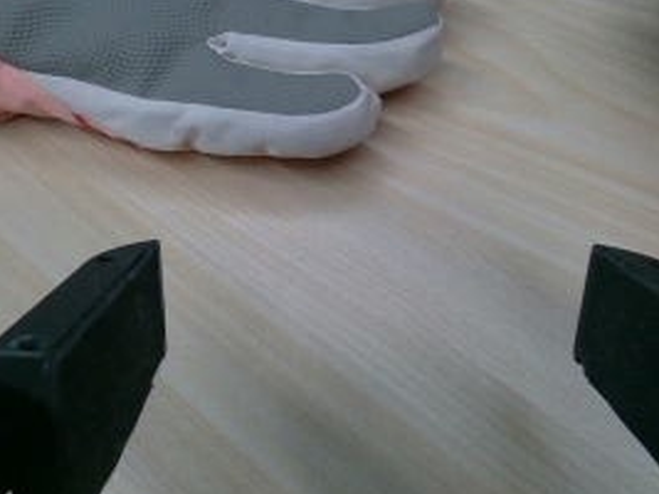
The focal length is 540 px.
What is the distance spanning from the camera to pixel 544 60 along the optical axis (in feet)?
0.583

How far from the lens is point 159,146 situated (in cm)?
16.3

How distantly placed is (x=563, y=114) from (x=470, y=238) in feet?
0.180

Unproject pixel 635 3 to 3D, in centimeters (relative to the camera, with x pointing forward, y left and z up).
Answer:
(18.8, -10.8, 8.6)

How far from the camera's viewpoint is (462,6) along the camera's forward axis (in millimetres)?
196

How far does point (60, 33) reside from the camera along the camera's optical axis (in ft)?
0.529

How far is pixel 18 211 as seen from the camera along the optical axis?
0.537ft

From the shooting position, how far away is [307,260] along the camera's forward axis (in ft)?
0.481

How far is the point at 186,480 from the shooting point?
12.0 centimetres

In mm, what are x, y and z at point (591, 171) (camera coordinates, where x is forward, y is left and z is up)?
(153, -74, 21)

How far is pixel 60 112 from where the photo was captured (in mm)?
167

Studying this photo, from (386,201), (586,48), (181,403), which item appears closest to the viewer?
(181,403)

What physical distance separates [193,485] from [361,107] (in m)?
0.104

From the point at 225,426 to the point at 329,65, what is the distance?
103 millimetres

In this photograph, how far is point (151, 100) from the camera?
15.5 cm

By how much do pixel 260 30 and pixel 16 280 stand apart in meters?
0.102

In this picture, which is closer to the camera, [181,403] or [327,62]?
[181,403]

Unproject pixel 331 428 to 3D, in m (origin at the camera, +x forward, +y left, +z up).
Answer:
(0.124, 0.000, -0.041)

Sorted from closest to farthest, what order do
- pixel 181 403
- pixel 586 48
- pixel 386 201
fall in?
pixel 181 403 → pixel 386 201 → pixel 586 48

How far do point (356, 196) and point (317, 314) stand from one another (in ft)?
0.126

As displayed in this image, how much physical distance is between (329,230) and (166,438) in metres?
0.067

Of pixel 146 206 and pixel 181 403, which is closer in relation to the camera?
pixel 181 403

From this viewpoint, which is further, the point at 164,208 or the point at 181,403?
the point at 164,208
